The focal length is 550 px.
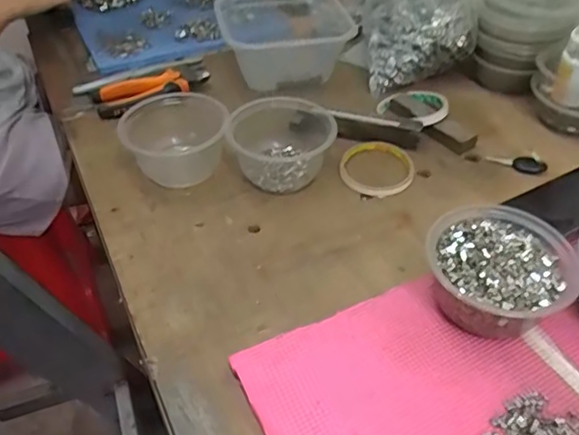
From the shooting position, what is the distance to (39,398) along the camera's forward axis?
0.995 m

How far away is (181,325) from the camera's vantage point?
0.469 m

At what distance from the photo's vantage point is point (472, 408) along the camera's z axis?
0.401 m

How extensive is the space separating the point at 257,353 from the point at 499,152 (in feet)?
1.264

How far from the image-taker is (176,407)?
1.377 feet

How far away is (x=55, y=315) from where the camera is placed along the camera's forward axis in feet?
2.768

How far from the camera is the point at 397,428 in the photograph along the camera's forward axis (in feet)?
1.286

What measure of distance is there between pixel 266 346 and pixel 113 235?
0.202 m

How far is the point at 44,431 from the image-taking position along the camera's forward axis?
109.2 centimetres

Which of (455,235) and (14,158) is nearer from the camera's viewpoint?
(455,235)

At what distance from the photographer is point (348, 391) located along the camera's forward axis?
41.0 cm

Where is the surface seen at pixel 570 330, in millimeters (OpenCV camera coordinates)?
(229, 93, 448)

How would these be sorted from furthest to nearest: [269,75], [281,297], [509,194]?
[269,75], [509,194], [281,297]

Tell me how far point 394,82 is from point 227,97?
8.85 inches

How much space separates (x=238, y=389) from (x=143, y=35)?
57.5 centimetres

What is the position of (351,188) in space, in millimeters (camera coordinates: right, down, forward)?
(68, -32, 599)

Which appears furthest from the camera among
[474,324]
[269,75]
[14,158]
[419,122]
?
[14,158]

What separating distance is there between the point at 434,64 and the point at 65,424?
964 mm

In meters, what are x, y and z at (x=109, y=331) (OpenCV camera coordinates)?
(-0.421, 0.267, 1.288)

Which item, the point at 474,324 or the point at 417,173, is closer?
the point at 474,324

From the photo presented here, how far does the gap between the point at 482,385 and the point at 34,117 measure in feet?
2.662

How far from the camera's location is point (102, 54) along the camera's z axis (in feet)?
2.655

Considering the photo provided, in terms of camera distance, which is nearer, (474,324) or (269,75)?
(474,324)
